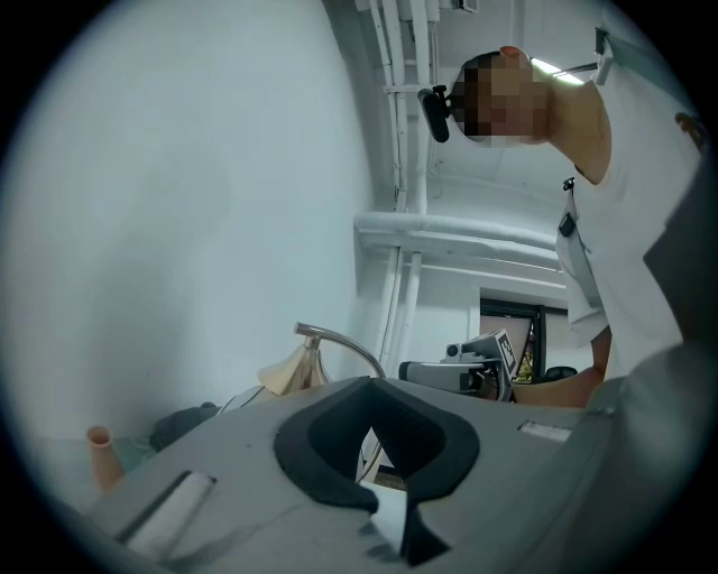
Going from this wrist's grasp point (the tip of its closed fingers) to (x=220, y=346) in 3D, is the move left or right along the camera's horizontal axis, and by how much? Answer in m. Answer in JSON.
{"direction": "left", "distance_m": 0.408}

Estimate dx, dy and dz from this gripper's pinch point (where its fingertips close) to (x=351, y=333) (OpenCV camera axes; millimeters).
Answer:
(-98, 344, 1309)

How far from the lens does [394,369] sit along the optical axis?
1127mm

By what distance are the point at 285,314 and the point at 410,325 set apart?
0.881 metres

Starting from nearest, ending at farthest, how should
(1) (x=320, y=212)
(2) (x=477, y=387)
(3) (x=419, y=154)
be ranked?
(2) (x=477, y=387) < (1) (x=320, y=212) < (3) (x=419, y=154)

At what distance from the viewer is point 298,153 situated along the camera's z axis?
22.64 inches

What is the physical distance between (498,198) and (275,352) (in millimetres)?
2667

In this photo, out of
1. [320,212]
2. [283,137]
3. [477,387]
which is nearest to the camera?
[477,387]

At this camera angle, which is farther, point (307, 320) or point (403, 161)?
point (403, 161)

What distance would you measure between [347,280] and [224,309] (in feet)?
3.118

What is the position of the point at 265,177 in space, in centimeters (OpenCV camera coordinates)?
(-31.9, -36.3, 45.7)

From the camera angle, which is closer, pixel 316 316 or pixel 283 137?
pixel 283 137

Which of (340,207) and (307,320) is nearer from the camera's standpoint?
(307,320)

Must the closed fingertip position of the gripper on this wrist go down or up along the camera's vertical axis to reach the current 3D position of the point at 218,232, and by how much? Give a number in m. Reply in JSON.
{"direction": "up", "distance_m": 0.196}

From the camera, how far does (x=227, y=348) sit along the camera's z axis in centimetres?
40.5

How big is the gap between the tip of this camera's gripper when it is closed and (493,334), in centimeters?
18.6

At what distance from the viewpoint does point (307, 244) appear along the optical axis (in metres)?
0.765

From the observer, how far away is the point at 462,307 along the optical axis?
135.3cm

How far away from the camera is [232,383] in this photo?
0.415 meters

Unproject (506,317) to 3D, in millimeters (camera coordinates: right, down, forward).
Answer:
(1593, 338, 1525)

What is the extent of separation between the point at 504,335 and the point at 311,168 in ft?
2.964

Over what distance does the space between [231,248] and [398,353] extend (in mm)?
1139

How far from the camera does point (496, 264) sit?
1401mm

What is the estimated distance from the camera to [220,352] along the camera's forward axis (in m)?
0.381

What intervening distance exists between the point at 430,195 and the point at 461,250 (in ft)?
2.878

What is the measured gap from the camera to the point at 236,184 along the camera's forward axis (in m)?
0.365

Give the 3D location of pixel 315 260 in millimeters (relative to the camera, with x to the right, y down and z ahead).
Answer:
(-238, -137, 845)
